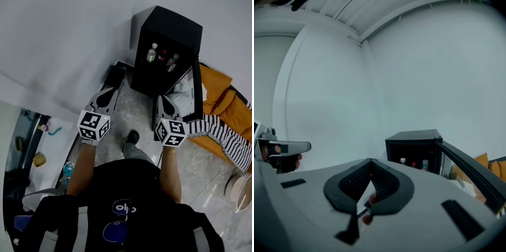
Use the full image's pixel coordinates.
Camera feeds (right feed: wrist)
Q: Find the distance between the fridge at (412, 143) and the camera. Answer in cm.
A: 45.8cm.
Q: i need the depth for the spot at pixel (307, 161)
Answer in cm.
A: 36.4cm.
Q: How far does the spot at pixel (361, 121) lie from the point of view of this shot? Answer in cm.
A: 83.7cm.
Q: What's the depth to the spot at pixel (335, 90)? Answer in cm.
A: 60.0cm.
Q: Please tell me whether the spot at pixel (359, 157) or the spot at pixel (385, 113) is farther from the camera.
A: The spot at pixel (385, 113).
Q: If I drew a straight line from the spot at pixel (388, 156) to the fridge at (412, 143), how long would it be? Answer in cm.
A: 21.4cm.
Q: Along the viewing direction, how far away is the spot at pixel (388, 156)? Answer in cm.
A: 56.8cm.
